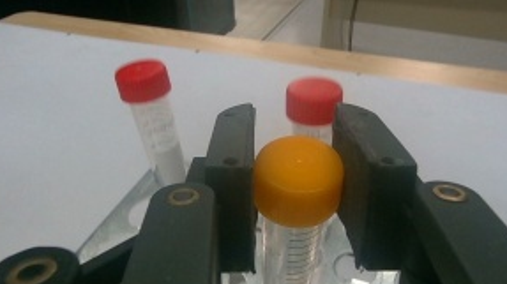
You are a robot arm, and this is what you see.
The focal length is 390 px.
1. In this image, is the red cap @ (143, 82) narrower than 4 cm? True or false?
True.
2. Estimate the distance between the camera and the orange cap @ (294, 209). I need it in centimetres.
8.5
3. How far apart are the orange cap @ (294, 209) and the red cap @ (143, 82) in real space, point to point? I need it in centimetres.
9.3
4. I'd like the distance from the camera to the red cap @ (143, 82). I need it in centimetres.
15.1
